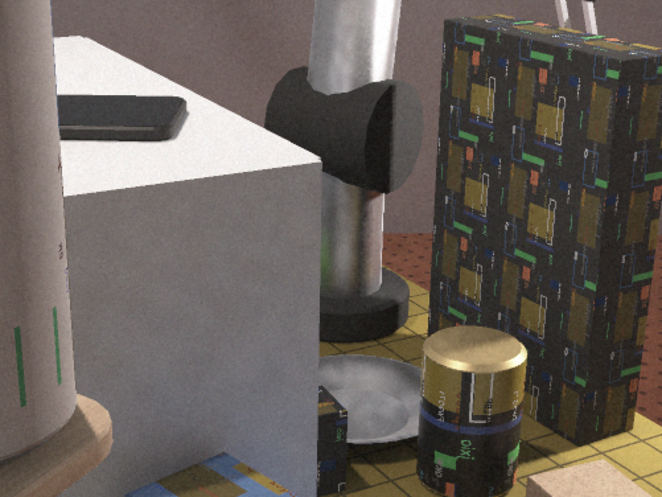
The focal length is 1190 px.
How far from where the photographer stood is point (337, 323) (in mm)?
1104

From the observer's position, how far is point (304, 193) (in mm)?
598

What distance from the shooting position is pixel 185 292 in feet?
1.910

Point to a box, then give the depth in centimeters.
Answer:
(552, 208), 91.7 centimeters

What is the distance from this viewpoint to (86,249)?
549 millimetres

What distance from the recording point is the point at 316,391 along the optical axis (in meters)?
0.641

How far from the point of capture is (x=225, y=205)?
57.8 centimetres

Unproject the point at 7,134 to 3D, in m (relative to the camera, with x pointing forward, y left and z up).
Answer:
(0.255, 0.070, 0.025)

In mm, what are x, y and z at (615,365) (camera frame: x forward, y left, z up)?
(931, -221, -91)

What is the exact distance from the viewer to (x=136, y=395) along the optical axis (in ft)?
1.926

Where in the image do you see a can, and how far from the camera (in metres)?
(471, 413), 0.831 metres

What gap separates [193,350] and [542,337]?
430 mm

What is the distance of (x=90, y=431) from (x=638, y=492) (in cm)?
61.1

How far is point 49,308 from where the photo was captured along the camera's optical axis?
279 mm

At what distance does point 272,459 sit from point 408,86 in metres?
0.522
